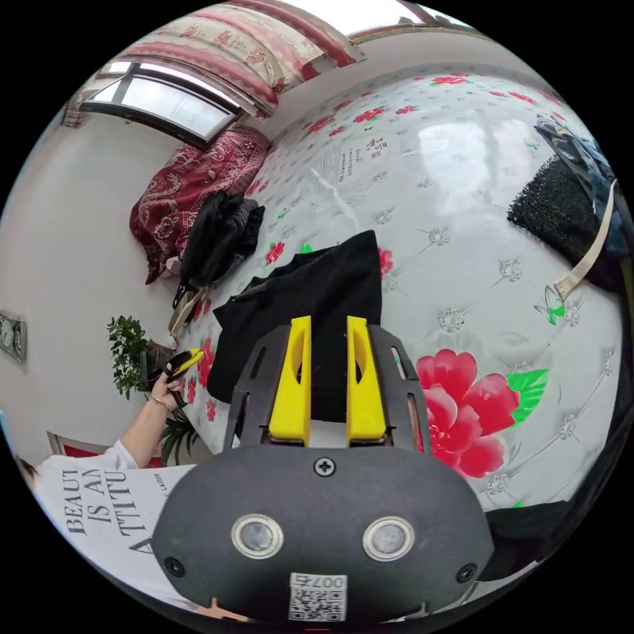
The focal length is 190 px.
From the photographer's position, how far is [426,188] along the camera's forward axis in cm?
27.7

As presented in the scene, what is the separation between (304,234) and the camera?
1.552ft

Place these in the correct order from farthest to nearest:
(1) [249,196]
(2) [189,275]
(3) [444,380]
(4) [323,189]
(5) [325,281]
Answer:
1. (1) [249,196]
2. (2) [189,275]
3. (4) [323,189]
4. (5) [325,281]
5. (3) [444,380]

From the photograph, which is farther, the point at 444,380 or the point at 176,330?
the point at 176,330

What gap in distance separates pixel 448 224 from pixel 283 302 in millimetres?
369

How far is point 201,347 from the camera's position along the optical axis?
2.468 ft

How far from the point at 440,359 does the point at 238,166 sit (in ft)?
5.182

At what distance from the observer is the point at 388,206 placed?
32.5 cm

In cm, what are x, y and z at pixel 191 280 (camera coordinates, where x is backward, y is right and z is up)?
(-70.4, -56.3, 19.3)

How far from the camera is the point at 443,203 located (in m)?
0.251

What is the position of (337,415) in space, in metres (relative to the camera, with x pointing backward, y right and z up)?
(-0.272, 0.031, -0.143)

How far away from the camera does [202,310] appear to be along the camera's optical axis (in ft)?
2.825

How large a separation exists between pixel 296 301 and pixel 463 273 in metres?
0.318

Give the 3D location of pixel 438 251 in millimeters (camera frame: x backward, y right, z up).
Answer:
(-247, 192, 114)

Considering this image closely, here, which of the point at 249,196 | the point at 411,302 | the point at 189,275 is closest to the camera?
the point at 411,302

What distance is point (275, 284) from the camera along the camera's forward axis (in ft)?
1.467

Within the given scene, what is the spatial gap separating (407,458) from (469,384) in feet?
0.721

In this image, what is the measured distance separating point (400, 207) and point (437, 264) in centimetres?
15.5

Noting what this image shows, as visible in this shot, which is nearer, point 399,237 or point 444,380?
point 444,380

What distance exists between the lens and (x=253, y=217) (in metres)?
0.661

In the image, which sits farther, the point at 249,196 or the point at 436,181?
the point at 249,196

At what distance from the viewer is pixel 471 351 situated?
19.2 centimetres

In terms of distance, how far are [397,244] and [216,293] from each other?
777mm
